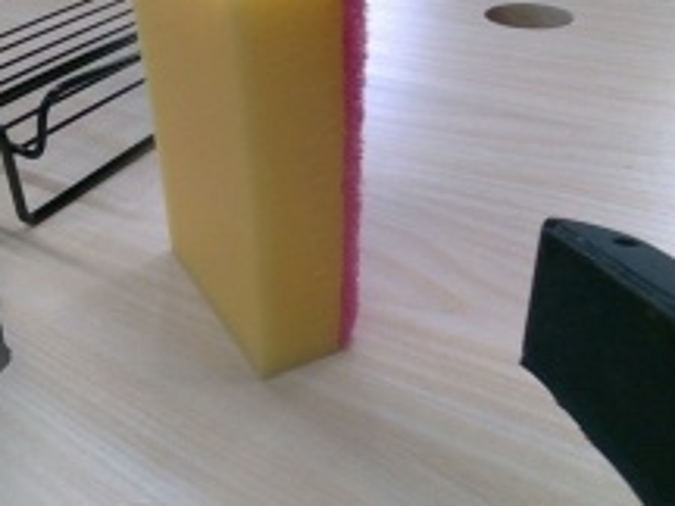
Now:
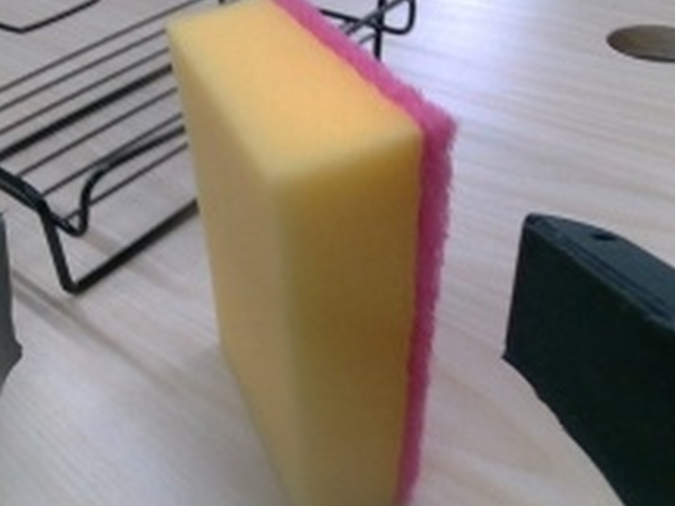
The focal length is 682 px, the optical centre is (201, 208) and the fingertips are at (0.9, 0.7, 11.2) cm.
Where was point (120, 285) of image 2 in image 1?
[72, 215]
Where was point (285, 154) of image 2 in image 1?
out of view
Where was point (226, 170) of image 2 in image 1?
[182, 21]
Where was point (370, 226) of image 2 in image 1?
[307, 37]
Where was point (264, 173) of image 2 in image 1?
out of view
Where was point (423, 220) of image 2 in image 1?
[347, 38]
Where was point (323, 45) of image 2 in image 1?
out of view
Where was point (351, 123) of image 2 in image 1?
out of view
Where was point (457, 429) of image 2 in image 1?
[385, 290]
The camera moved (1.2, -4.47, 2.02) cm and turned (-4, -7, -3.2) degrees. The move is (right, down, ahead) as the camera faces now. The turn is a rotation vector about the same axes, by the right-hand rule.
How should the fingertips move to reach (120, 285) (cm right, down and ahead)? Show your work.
In image 1: (72, 215)
Lens distortion: small
With the camera's turn undone = (72, 215) rotated by (4, 7, 3.2) degrees = (158, 163)
Parallax in y = 163 - 285 = -122 px
Pixels from centre = 163 - 208 = -45 px
Depth = (focal length · move down - pixels from centre · move ahead) / parallax = (682 · (-4.47) - (-45) · 2.02) / (-122) = (-3048.54 - (-90.9)) / (-122) = -2957.64 / (-122) = 24.2 cm
Right of the camera = (x - centre x) · depth / focal length = (120 - 201) · 24.2 / 682 = -2.9 cm
Down from the camera = (y - centre y) · depth / focal length = (285 - 208) · 24.2 / 682 = 2.7 cm
From the fingertips = (right, down, depth) - fingertips = (-2.9, 2.7, 24.2) - (0.9, 0.7, 11.2) = (-3.8, 2.0, 13.0) cm
Would the fingertips close on that exact spot? no
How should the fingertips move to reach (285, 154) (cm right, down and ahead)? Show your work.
In image 1: out of view, so can't triangulate
Depth ≈ 10.3 cm
Right of the camera = (x - centre x) · depth / focal length = (285 - 201) · 10.3 / 682 = 1.3 cm
Down from the camera = (y - centre y) · depth / focal length = (154 - 208) · 10.3 / 682 = -0.8 cm
From the fingertips = (right, down, depth) - fingertips = (1.3, -0.8, 10.3) - (0.9, 0.7, 11.2) = (0.4, -1.5, -0.9) cm
Would the fingertips close on that exact spot? maybe
